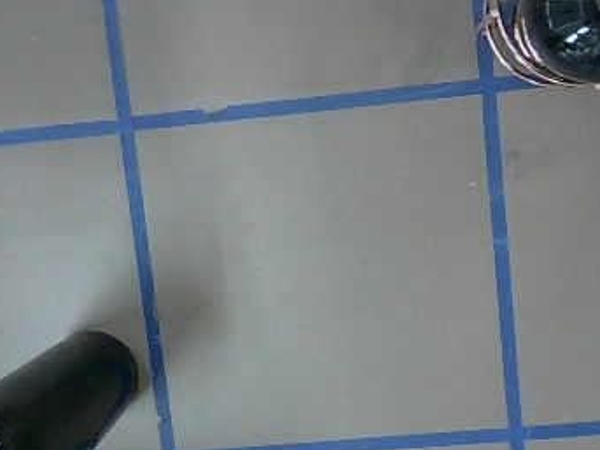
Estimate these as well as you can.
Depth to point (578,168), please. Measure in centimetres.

around 52 cm

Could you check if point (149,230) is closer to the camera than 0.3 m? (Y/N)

N

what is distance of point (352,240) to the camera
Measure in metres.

around 0.55 m

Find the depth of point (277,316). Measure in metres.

around 0.56 m

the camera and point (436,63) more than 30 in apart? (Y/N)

N

